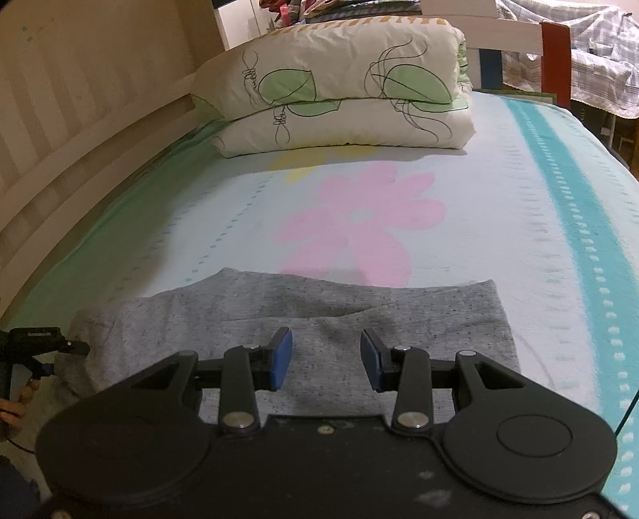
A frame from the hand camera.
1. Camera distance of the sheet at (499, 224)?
37.1 cm.
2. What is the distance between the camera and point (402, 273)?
34.8 cm.
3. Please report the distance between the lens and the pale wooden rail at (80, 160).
63.8 cm.
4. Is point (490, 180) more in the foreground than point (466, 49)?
Yes.
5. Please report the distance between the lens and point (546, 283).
28.4 cm.
